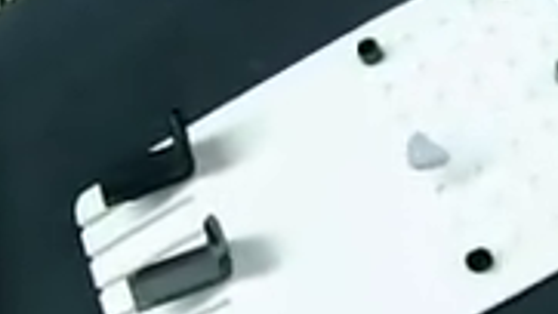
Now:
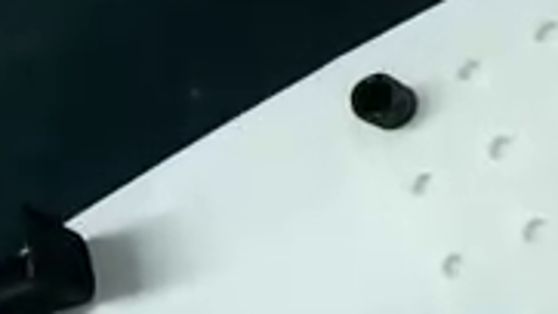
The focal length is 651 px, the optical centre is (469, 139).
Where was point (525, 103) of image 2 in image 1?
[433, 49]
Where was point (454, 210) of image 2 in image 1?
[404, 96]
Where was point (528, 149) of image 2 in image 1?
[435, 67]
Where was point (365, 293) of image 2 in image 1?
[363, 138]
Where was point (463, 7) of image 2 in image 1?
[402, 11]
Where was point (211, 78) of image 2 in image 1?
[264, 55]
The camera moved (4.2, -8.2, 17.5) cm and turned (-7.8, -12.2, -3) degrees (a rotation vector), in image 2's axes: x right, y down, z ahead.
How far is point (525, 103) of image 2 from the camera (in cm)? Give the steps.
Match in image 1: (433, 49)
Lens distortion: small
Without the rotation = (433, 49) rotated by (7.8, 12.2, 3) degrees = (581, -44)
Parallax in y = -44 − 103 = -147 px
Pixels from centre = -44 − 139 = -183 px
Depth = (focal length × move down − pixels from centre × move ahead) ÷ parallax = (651 × (-8.2) − (-183) × 17.5) ÷ (-147) = (-5338.2 − (-3202.5)) ÷ (-147) = -2135.7 ÷ (-147) = 14.5 cm
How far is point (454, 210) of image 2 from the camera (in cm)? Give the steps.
Match in image 1: (404, 96)
Lens distortion: small
Without the rotation = (404, 96) rotated by (7.8, 12.2, 3) degrees = (548, 5)
Parallax in y = 5 − 210 = -205 px
Pixels from centre = 5 − 139 = -134 px
Depth = (focal length × move down − pixels from centre × move ahead) ÷ parallax = (651 × (-8.2) − (-134) × 17.5) ÷ (-205) = (-5338.2 − (-2345)) ÷ (-205) = -2993.2 ÷ (-205) = 14.6 cm
